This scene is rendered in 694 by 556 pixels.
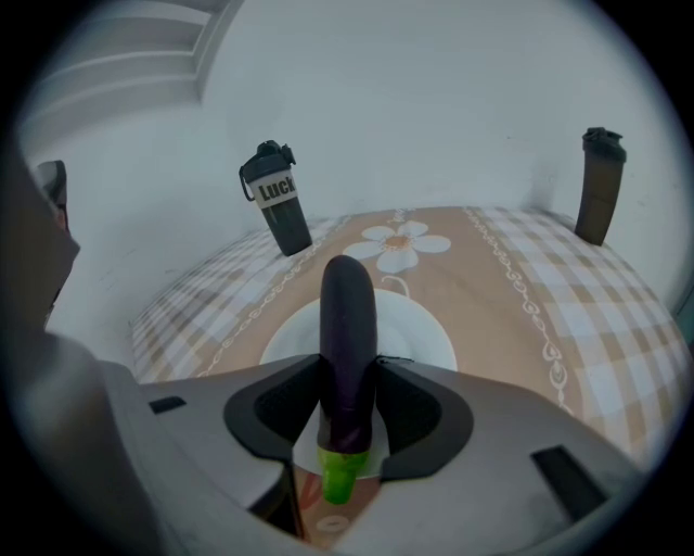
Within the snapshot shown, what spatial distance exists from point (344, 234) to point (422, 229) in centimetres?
16.6

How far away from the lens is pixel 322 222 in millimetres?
492

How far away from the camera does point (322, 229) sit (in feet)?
1.397

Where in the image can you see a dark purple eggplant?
[348, 325]

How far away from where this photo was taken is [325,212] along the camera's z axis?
524mm

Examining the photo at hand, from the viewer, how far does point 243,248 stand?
1.668 ft

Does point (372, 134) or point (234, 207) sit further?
point (234, 207)

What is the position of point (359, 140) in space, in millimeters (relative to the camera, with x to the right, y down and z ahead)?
(30, -360, 360)

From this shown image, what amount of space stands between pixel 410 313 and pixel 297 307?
129 mm

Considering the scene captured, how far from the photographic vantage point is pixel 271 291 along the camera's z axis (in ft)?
0.774

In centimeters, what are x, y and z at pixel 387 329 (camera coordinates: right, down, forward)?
(3.4, 4.6, 13.5)

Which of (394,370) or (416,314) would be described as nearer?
(394,370)

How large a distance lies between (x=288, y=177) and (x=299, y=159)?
26.9 centimetres

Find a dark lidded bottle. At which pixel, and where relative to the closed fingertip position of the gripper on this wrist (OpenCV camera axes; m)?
[275,206], offset (-0.123, -0.178, 0.161)

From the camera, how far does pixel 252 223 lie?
68.1 centimetres

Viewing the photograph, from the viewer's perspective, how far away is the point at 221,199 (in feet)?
1.929

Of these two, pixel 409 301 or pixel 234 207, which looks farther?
pixel 234 207

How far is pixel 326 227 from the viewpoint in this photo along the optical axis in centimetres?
43.7

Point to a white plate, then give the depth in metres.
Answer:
(436, 339), 0.112 metres

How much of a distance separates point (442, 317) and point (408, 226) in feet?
0.763
